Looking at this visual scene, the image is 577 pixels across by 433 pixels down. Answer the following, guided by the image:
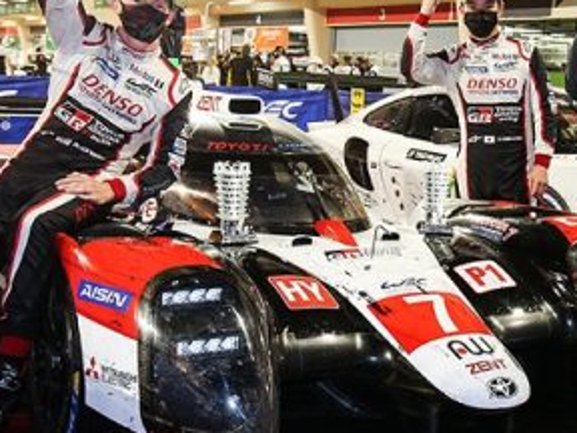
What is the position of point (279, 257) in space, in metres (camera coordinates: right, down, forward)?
(-0.02, 0.13, 3.11)

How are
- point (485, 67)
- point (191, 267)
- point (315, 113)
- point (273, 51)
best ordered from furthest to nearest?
point (273, 51) → point (315, 113) → point (485, 67) → point (191, 267)

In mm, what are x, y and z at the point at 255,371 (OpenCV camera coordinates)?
(-74, 369, 2380)

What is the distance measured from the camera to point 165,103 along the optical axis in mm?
3487

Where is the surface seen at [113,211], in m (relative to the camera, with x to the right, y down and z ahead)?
(-0.56, -0.01, 3.36)

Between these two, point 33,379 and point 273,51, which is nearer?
point 33,379

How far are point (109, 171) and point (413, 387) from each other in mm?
1483

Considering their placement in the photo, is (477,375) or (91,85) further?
(91,85)

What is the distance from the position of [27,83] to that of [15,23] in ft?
120

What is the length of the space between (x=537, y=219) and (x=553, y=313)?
585mm

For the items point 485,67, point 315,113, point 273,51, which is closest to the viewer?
point 485,67

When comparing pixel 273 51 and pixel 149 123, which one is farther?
pixel 273 51

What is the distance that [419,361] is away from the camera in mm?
2638

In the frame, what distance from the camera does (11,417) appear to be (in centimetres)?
353

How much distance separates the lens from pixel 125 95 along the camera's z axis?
11.4 feet

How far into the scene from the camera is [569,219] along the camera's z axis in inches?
138

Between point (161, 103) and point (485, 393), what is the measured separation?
1.56 m

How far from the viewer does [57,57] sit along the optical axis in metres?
3.46

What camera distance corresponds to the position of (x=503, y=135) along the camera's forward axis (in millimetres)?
4924

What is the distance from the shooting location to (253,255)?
306 cm

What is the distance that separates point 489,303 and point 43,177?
153 centimetres

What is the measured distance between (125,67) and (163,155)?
317 mm

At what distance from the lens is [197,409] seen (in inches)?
91.4
